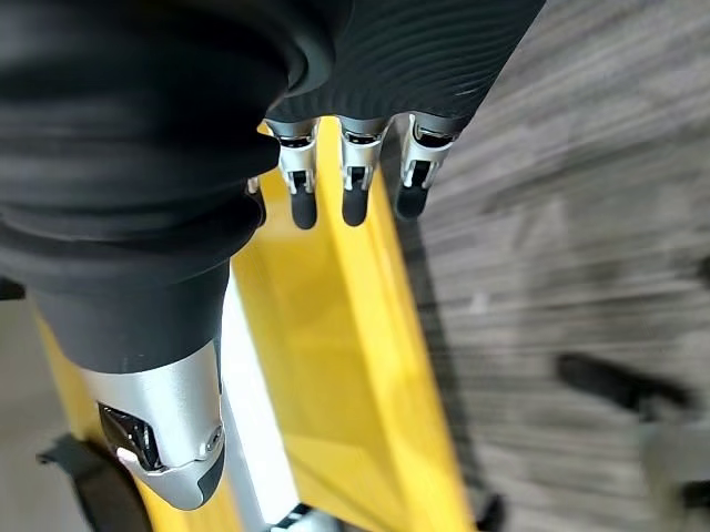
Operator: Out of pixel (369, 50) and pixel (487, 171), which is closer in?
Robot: pixel (369, 50)
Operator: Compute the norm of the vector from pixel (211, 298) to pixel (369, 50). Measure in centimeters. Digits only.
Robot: 6.2
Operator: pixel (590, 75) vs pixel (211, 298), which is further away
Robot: pixel (590, 75)
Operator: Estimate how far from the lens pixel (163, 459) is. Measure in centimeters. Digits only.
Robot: 8.4
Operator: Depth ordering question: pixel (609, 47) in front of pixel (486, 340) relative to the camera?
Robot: yes
